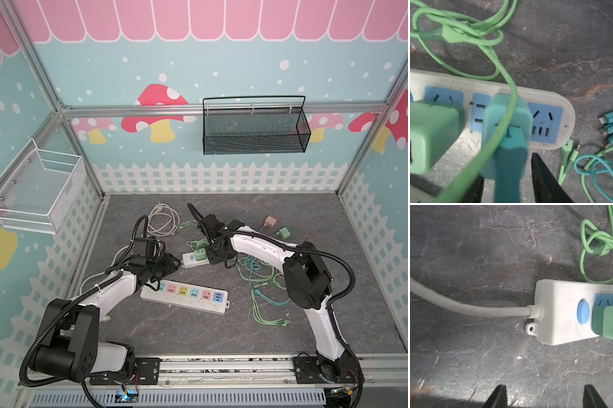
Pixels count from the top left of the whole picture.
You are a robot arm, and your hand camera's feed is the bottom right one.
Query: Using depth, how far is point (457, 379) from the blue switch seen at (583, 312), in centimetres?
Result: around 11.2cm
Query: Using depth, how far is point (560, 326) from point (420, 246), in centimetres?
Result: around 11.0cm
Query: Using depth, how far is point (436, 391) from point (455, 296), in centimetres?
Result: around 6.2cm
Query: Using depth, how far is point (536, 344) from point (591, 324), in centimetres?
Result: around 5.6cm
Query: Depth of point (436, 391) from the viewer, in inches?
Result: around 5.1in
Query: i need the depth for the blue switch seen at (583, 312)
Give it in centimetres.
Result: around 14.2cm
